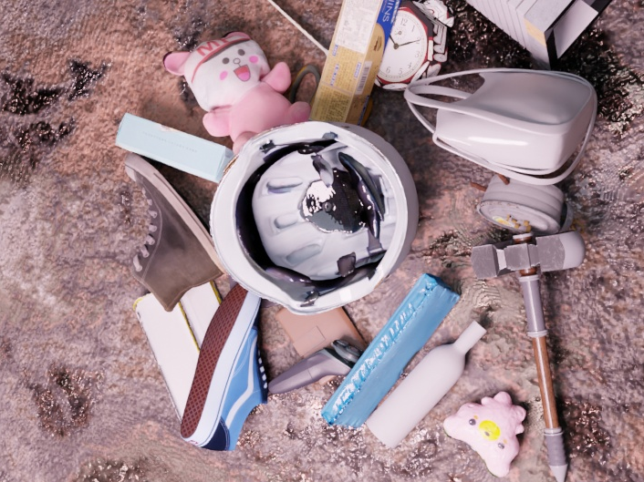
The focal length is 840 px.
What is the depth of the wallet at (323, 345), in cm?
115.6
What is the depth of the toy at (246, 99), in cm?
114.8
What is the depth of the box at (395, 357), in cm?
108.6
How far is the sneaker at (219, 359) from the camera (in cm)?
115.6
